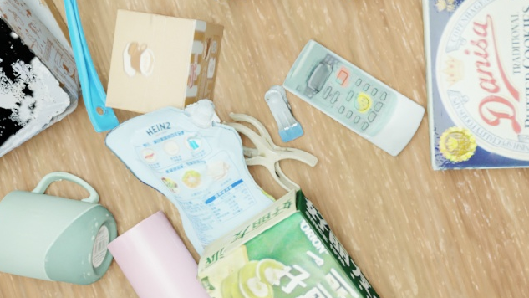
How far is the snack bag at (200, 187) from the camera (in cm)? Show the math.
Endpoints: (148, 112), (243, 223)
Physical size ~ 13.7 cm
Size in the image = sqrt((243 - 148)**2 + (223 - 112)**2) = 146 px
Focal length ~ 770 px
Depth = focal length * physical size / size in the image = 770 * 13.7 / 146 = 72.3 cm
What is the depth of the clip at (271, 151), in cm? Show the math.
Endpoints: (229, 114), (313, 167)
Physical size ~ 9.7 cm
Size in the image = sqrt((313 - 229)**2 + (167 - 114)**2) = 99 px
Depth = focal length * physical size / size in the image = 770 * 9.7 / 99 = 75.4 cm
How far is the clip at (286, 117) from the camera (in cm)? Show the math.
Endpoints: (272, 86), (294, 139)
Physical size ~ 5.7 cm
Size in the image = sqrt((294 - 272)**2 + (139 - 86)**2) = 57 px
Depth = focal length * physical size / size in the image = 770 * 5.7 / 57 = 77.0 cm
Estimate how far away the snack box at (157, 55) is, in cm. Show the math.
Endpoints: (111, 58), (216, 72)
Physical size ~ 10.2 cm
Size in the image = sqrt((216 - 111)**2 + (72 - 58)**2) = 106 px
Depth = focal length * physical size / size in the image = 770 * 10.2 / 106 = 74.1 cm
